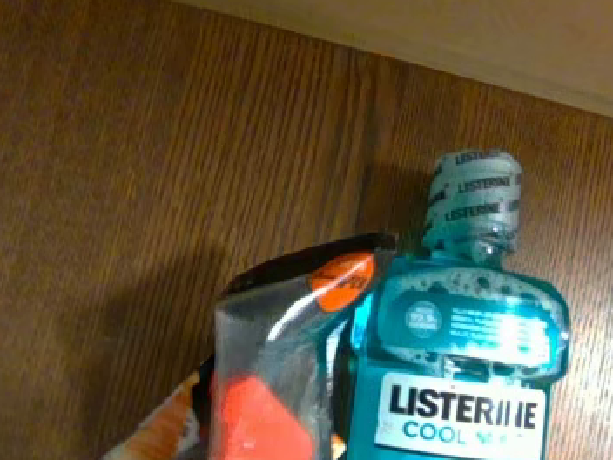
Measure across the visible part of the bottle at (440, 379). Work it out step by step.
Physical span: about 6.7 cm
Endpoints: (354, 372), (548, 389)
Span in pixels = sqrt((548 - 354)^2 + (389 - 372)^2) = 195 px
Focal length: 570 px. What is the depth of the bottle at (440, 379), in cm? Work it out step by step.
Distance = focal length * physical span / span in pixels = 570 * 6.7 / 195 = 19.6 cm
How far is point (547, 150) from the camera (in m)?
0.236
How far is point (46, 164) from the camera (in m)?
0.218
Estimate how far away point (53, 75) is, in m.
0.222
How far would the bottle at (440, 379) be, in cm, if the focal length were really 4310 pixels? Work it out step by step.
Distance = focal length * physical span / span in pixels = 4310 * 6.7 / 195 = 148.1 cm
